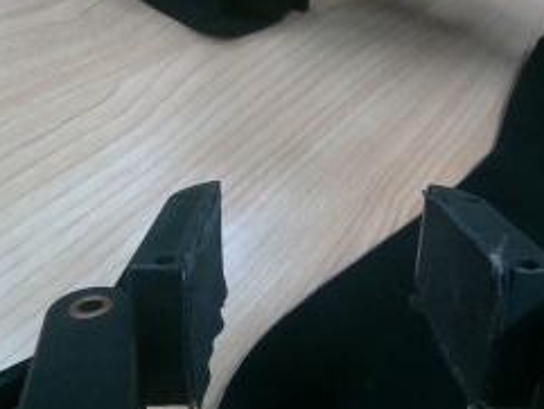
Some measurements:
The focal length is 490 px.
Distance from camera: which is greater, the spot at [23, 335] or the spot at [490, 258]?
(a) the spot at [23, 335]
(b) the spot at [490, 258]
a
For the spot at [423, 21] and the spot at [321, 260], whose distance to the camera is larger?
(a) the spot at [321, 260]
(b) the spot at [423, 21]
b
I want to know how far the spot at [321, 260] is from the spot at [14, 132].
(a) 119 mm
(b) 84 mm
a
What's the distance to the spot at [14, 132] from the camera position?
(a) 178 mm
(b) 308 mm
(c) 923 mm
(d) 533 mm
a
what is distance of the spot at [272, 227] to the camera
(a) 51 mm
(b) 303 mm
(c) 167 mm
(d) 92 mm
c
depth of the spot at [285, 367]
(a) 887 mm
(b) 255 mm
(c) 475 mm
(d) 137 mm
d
